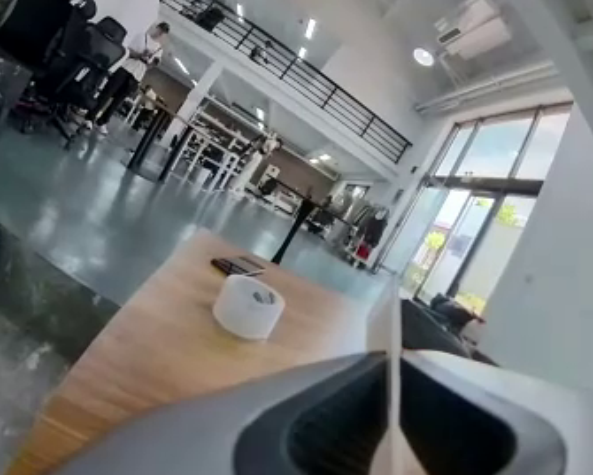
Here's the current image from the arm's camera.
Question: Less than 10 m from the camera: is that where the point at (377, 266) is? Yes or no?
Answer: yes

Question: camera to the point at (361, 186) distance pls
Report lengths in m. Just the number.
Answer: 7.01

Question: Roughly how far is the point at (385, 259) from the point at (361, 186) in the actual scene? Report lengths in m. Just the number.
Answer: 2.36

Question: For this image, is the camera closer to the point at (204, 316) or not, when compared with the point at (234, 100)? Yes or no?
Answer: yes

Question: Give an estimate of the distance between the point at (234, 100) and the point at (514, 123). Report lengths in m. Just the number.
Answer: 6.50

